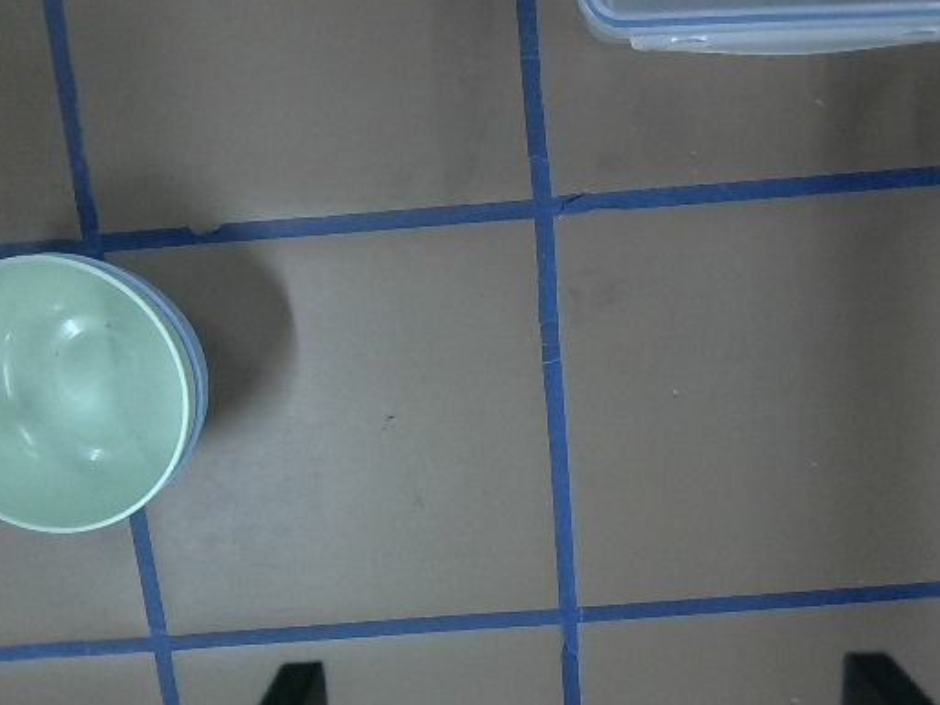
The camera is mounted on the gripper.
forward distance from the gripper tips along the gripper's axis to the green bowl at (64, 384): 0.307 meters
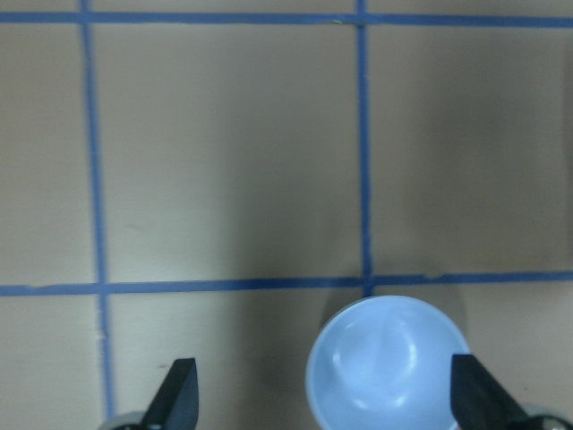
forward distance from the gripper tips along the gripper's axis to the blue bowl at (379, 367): 0.214 meters
